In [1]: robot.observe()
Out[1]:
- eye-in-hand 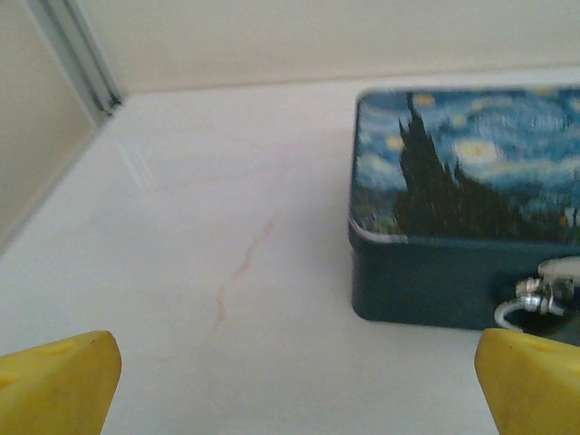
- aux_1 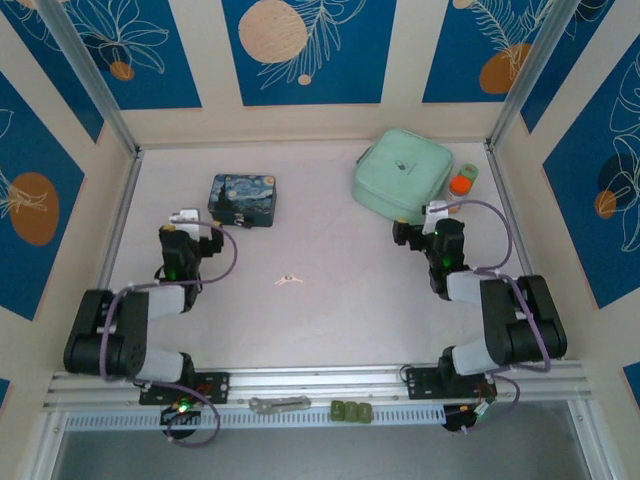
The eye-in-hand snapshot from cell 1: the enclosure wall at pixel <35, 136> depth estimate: 14.8 inches
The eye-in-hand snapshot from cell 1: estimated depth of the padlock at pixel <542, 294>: 6.0 inches
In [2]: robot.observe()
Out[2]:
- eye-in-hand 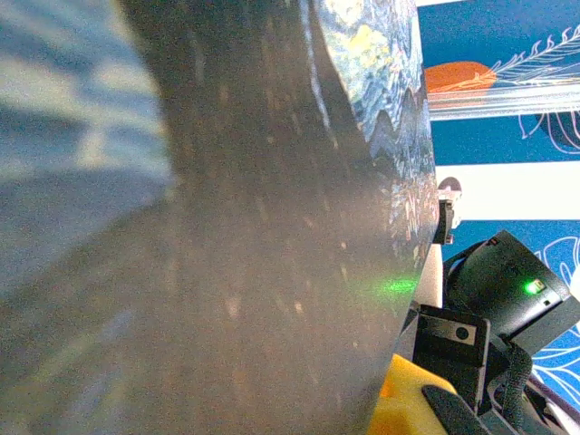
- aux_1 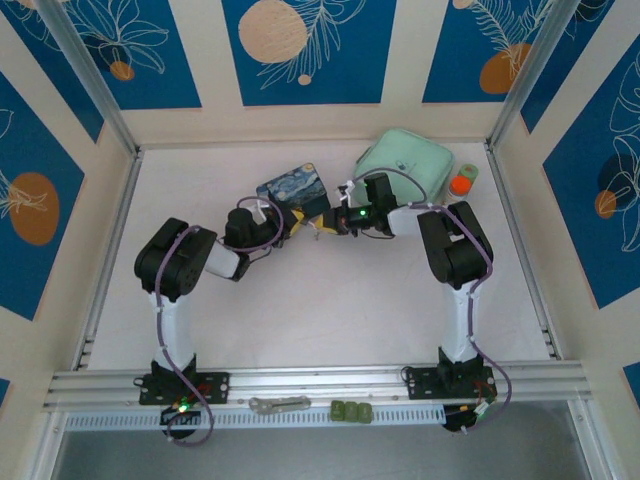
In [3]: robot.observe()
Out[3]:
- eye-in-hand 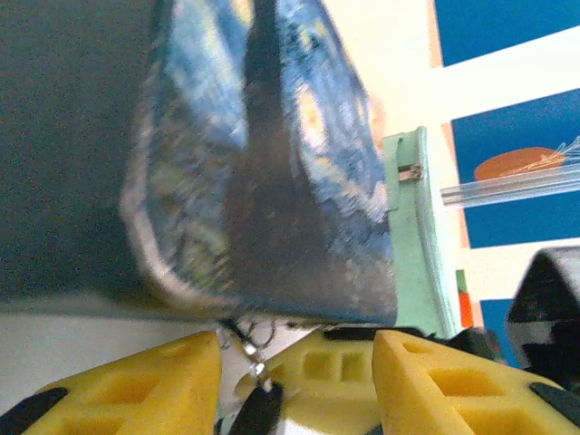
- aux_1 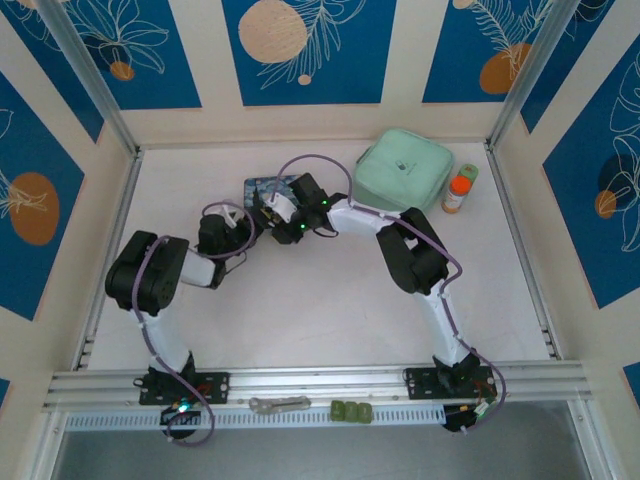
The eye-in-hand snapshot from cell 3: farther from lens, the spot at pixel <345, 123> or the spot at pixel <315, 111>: the spot at pixel <345, 123>
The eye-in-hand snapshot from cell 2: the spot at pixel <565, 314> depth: 8.9 inches
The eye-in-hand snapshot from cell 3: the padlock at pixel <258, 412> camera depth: 4.3 inches
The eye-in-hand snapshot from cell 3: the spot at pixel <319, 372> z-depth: 4.9 inches
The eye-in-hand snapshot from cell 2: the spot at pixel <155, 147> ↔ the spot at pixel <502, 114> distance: 32.8 inches
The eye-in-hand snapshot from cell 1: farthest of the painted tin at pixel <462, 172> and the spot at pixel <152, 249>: the spot at pixel <152, 249>
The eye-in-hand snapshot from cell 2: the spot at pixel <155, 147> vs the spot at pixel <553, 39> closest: the spot at pixel <155, 147>
